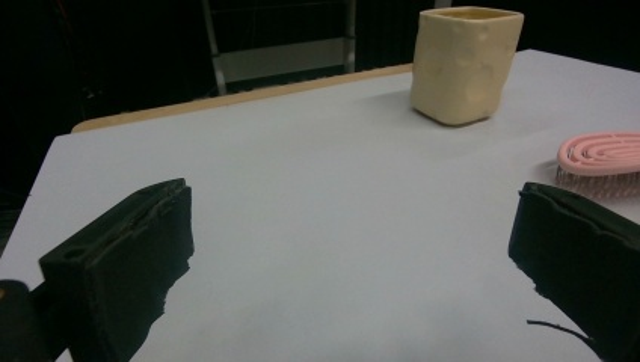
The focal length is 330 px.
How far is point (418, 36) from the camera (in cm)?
36.1
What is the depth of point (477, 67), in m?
0.326
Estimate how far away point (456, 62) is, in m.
0.327
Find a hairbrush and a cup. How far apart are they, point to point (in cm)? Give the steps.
Hairbrush: pixel (598, 156), depth ≈ 25.7 cm
Cup: pixel (467, 33), depth ≈ 31.0 cm
Offset in the image plane ≈ 14.5 cm
Depth offset = 31.0 - 25.7 = 5.3 cm
Total distance = √(offset in the image plane² + depth offset²) = √(14.5² + 5.3²) = 15.4 cm
